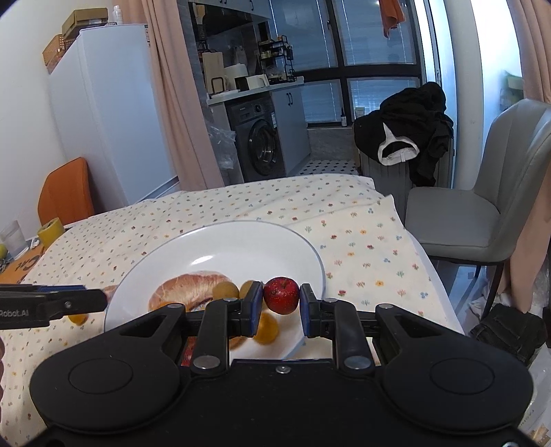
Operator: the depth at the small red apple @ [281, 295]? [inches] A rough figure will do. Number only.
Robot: 5
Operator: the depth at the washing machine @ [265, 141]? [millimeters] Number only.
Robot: 1895
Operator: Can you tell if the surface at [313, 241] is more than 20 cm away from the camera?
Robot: yep
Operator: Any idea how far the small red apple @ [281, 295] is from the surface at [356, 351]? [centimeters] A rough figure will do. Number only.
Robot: 7
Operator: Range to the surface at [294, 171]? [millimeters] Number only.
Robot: 2413
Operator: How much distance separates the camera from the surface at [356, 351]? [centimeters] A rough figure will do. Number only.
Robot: 6
